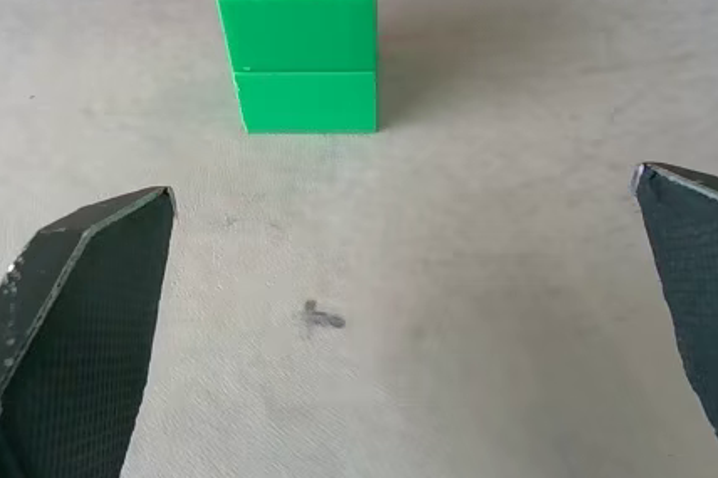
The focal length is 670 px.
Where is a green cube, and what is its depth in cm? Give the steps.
Pixel: (280, 103)
Opposite edges: (240, 102), (376, 102)
Size in the image = 376 - 240 = 136 px
Physical size ≈ 3.0 cm
Depth = focal length × physical size / size in the image = 670 × 3.0 / 136 = 14.8 cm
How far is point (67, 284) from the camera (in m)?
0.068
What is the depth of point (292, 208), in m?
0.142
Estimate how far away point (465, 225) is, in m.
0.136
